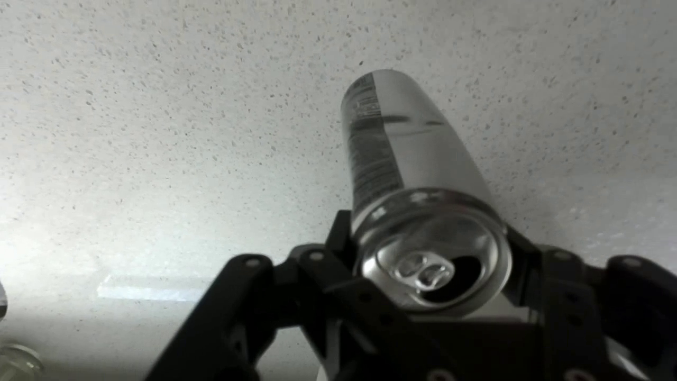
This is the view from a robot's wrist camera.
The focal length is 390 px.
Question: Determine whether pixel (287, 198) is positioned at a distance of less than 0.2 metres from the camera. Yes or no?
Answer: no

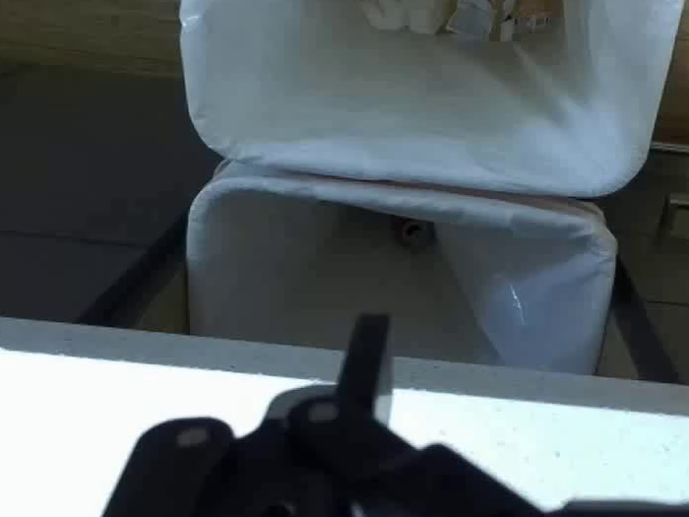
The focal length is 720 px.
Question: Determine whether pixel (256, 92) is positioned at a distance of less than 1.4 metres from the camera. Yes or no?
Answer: yes

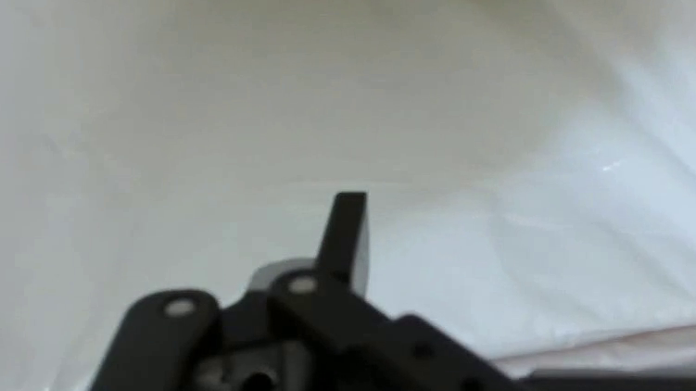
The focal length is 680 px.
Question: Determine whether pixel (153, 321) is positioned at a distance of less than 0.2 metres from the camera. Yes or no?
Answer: yes

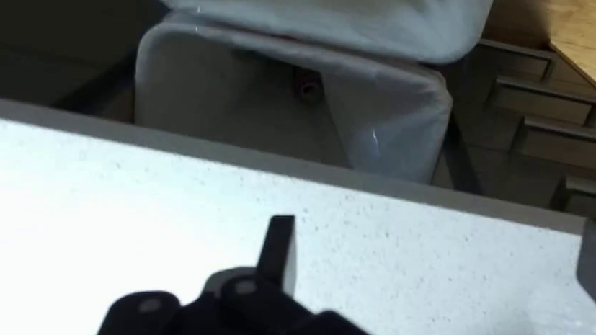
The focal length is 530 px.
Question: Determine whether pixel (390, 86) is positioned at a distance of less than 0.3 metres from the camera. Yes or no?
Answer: no

